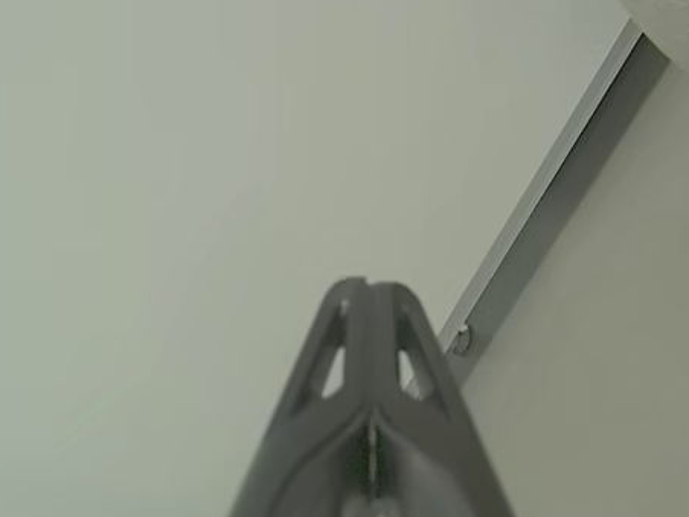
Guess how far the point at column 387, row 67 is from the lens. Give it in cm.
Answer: roughly 64.0 cm
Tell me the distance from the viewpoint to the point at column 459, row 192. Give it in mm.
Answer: roughly 717 mm
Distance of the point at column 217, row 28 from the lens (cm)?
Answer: roughly 59.8 cm
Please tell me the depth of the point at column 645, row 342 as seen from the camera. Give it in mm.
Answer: roughly 647 mm
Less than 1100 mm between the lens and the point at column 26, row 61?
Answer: yes
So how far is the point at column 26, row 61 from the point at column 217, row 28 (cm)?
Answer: roughly 15.1 cm
